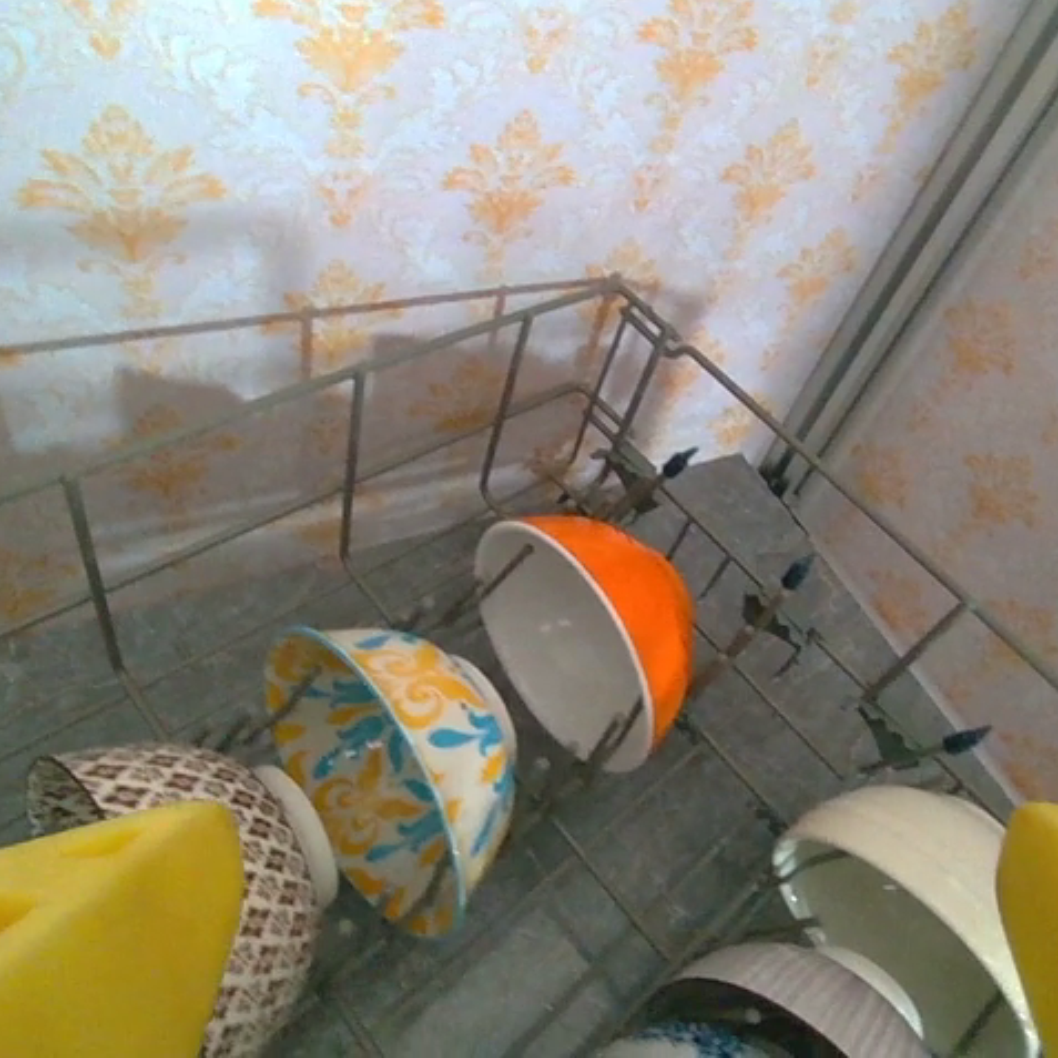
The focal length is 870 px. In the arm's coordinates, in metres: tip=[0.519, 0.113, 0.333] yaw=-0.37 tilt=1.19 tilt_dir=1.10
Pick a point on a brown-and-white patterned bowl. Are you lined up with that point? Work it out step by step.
Brown-and-white patterned bowl: pixel (107, 781)
Spot straight below the gripper: below the picture
Error right in the picture: about -0.103 m
Error up in the picture: about 0.064 m
Picture right, in the arm's axes = (cos(yaw), sin(yaw)) = (cos(-0.37), sin(-0.37)) = (0.932, -0.362)
Picture up, in the arm's axes = (-sin(yaw), cos(yaw)) = (0.362, 0.932)
Move = error right * picture right + error up * picture up = -0.103 * (0.932, -0.362) + 0.064 * (0.362, 0.932) = (-0.073, 0.097) m
Target = tip + move = (0.519, 0.113) + (-0.073, 0.097) = (0.446, 0.210) m
Distance to move = sqrt((-0.073)^2 + 0.097^2) = 0.121 m
Lined up (within 0.02 m)? 0.121 >= 0.02, so no
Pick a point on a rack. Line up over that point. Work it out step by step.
Rack: pixel (628, 901)
Spot straight below the gripper: below the picture
Error right in the picture: about 0.081 m
Error up in the picture: about 0.098 m
Picture right, in the arm's axes = (cos(yaw), sin(yaw)) = (cos(-0.37), sin(-0.37)) = (0.932, -0.362)
Picture up, in the arm's axes = (-sin(yaw), cos(yaw)) = (0.362, 0.932)
Move = error right * picture right + error up * picture up = 0.081 * (0.932, -0.362) + 0.098 * (0.362, 0.932) = (0.111, 0.062) m
Target = tip + move = (0.519, 0.113) + (0.111, 0.062) = (0.630, 0.175) m
Distance to move = sqrt(0.111^2 + 0.062^2) = 0.127 m
Lined up before moving (within 0.02 m)? 0.127 >= 0.02, so no
